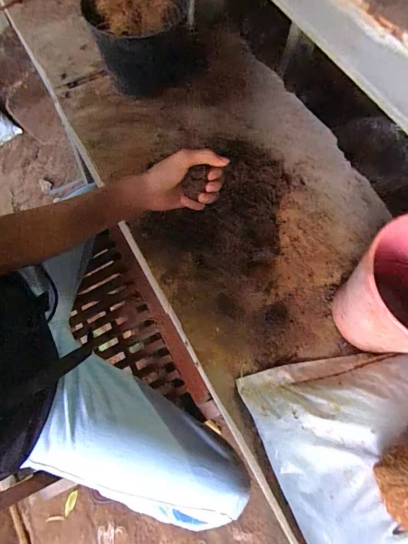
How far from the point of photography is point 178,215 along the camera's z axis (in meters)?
0.53

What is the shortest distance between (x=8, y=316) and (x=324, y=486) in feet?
1.52

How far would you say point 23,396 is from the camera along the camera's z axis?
429mm

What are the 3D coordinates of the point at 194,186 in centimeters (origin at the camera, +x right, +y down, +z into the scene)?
(-1.5, -11.1, 44.4)

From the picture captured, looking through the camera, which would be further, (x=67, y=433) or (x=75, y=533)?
(x=75, y=533)

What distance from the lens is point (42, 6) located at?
0.75 metres

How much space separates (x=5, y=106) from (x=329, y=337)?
167.1cm

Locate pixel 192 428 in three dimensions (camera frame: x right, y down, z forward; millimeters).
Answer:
(-21, 264, 556)

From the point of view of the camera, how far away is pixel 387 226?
394mm

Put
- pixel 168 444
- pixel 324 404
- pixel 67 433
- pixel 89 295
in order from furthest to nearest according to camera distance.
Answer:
pixel 89 295
pixel 168 444
pixel 67 433
pixel 324 404

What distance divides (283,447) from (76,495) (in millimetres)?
782

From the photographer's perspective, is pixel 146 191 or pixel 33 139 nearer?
pixel 146 191

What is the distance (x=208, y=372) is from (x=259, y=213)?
0.26 metres

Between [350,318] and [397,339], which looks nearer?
[397,339]

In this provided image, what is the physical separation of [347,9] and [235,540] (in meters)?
1.08

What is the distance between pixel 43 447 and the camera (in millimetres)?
457

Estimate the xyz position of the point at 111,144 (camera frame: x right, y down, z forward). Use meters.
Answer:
(-0.167, -0.226, 0.595)

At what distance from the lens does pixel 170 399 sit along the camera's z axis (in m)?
0.58

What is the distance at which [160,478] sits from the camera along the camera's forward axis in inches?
19.60

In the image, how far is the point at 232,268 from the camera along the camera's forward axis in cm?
51.2

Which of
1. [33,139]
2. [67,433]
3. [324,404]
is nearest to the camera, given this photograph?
[324,404]

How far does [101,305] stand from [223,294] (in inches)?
11.43

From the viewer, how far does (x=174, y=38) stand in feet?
1.76
